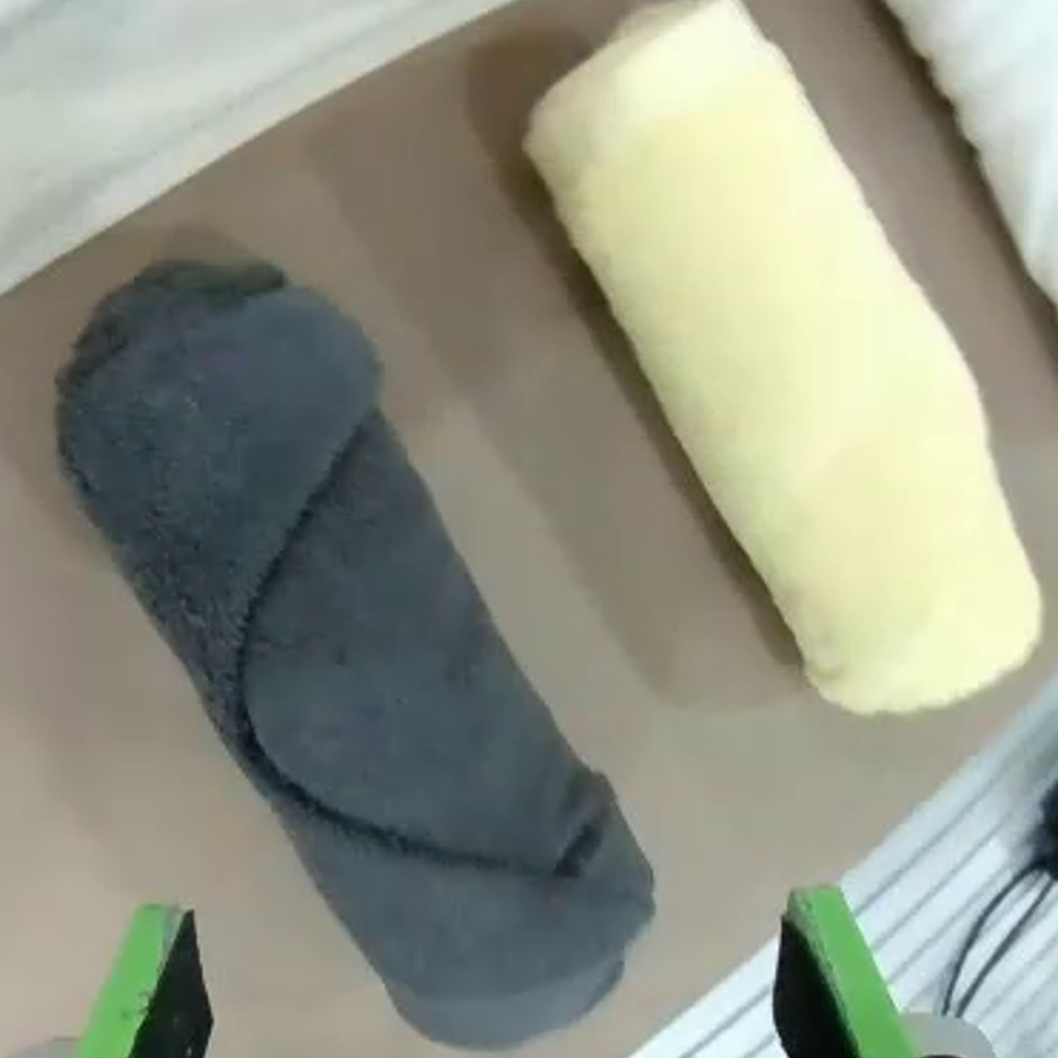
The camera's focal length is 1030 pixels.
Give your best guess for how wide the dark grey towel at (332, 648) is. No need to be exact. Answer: 3 in
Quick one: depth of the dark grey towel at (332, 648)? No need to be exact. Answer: 9 in
